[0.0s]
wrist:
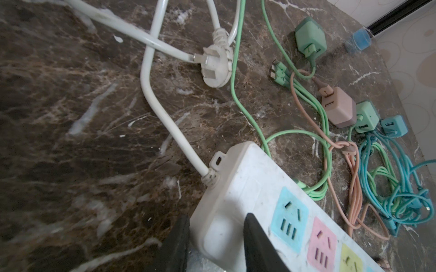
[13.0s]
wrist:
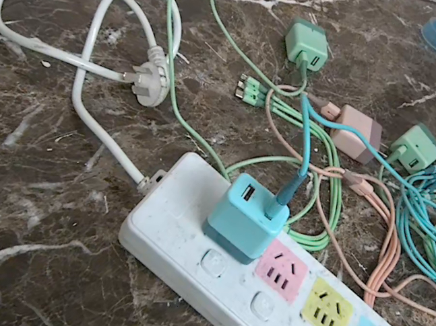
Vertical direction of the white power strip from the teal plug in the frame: down
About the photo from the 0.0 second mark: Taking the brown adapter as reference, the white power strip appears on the left side in the photo.
